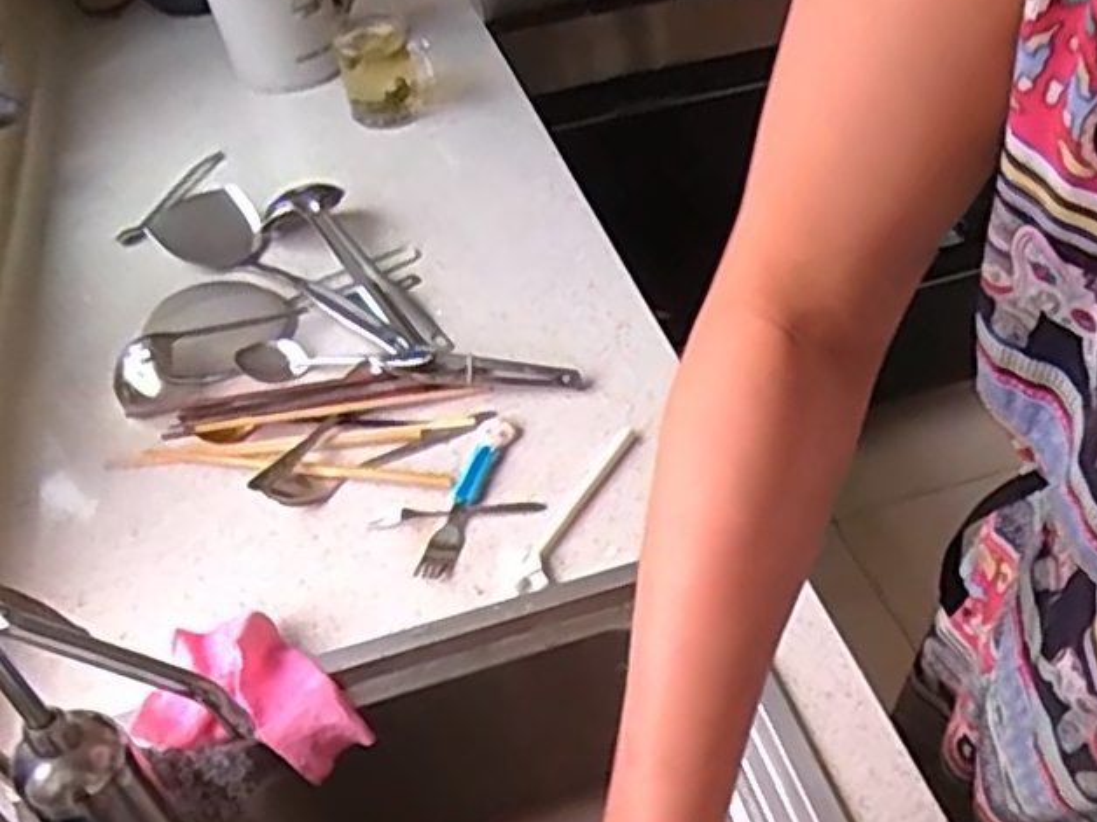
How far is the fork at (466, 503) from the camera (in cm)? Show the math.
Endpoints: (504, 418), (426, 580)
Real size ~ 13.0 cm
Size in pixels = sqrt((504 - 426)**2 + (580 - 418)**2) = 180 px
Focal length ~ 1030 px
Depth = focal length * real size / size in pixels = 1030 * 13.0 / 180 = 74.4 cm
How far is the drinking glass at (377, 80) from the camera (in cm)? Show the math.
Endpoints: (383, 16), (383, 130)
Real size ~ 12.7 cm
Size in pixels = 130 - 16 = 114 px
Depth = focal length * real size / size in pixels = 1030 * 12.7 / 114 = 114.7 cm
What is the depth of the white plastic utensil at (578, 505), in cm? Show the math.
Endpoints: (627, 425), (523, 594)
Real size ~ 14.2 cm
Size in pixels = sqrt((627 - 523)**2 + (594 - 425)**2) = 198 px
Depth = focal length * real size / size in pixels = 1030 * 14.2 / 198 = 73.9 cm
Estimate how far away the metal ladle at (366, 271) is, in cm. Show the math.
Endpoints: (268, 204), (453, 351)
Real size ~ 20.9 cm
Size in pixels = sqrt((453 - 268)**2 + (351 - 204)**2) = 236 px
Depth = focal length * real size / size in pixels = 1030 * 20.9 / 236 = 91.2 cm
